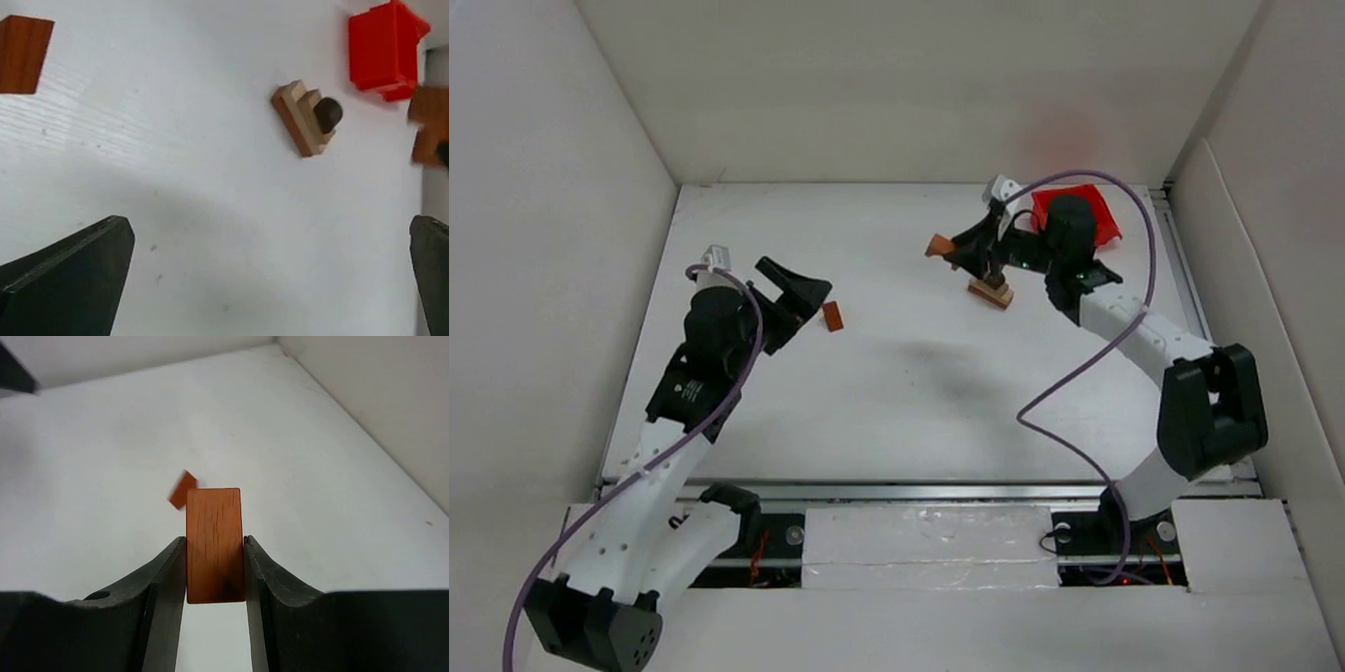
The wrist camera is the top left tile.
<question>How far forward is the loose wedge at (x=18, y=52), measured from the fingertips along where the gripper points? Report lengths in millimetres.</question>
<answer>171</answer>
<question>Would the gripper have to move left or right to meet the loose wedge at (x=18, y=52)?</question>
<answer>left</answer>
